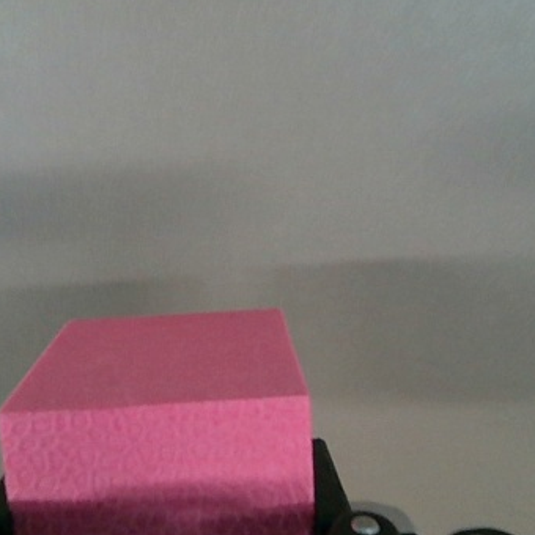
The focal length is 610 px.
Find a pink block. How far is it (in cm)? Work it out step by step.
Pixel: (154, 433)
Edge pixels: (5, 476), (311, 459)
Size in pixels = √((311 - 5)² + (476 - 459)²) = 306 px
Physical size ≈ 6.1 cm
Depth = focal length × physical size / size in pixels = 610 × 6.1 / 306 = 12.2 cm
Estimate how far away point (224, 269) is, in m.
0.263
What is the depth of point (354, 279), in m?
0.258
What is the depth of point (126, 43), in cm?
24.2
